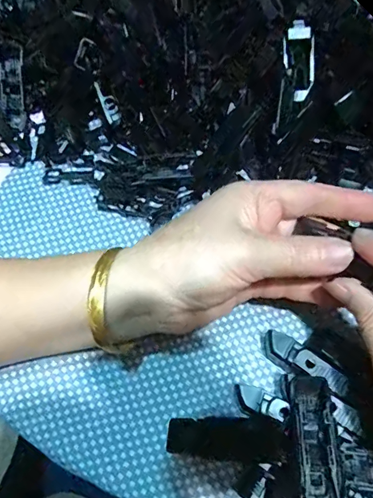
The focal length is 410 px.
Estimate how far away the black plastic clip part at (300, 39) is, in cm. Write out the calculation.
Endpoints: (299, 19), (298, 103)
True size ~ 5.5 cm
Apparent size = sqrt((299 - 298)**2 + (103 - 19)**2) = 84 px
Distance = focal length * true size / apparent size = 410 * 5.5 / 84 = 26.8 cm
